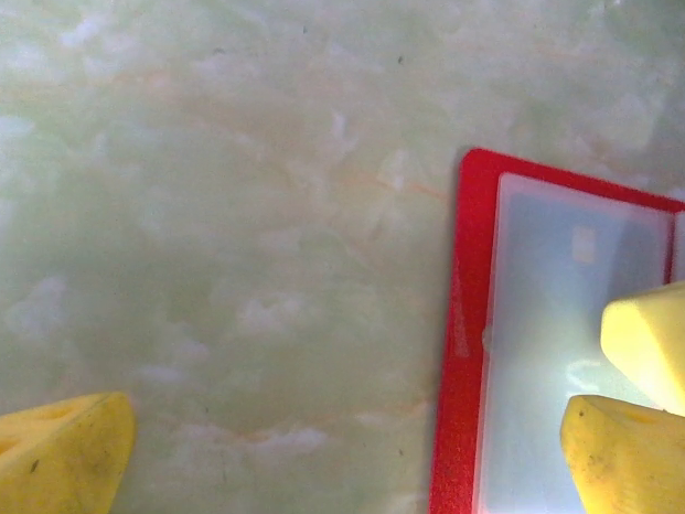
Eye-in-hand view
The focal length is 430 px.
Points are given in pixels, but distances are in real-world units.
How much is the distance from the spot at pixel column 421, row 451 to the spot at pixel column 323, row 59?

It's about 109mm.

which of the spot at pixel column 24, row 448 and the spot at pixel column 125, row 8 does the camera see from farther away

Farther: the spot at pixel column 125, row 8

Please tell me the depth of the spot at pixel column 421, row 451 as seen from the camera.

Close to 112mm.

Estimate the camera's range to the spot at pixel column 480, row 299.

About 121mm from the camera.

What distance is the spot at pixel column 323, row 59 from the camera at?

About 120mm.

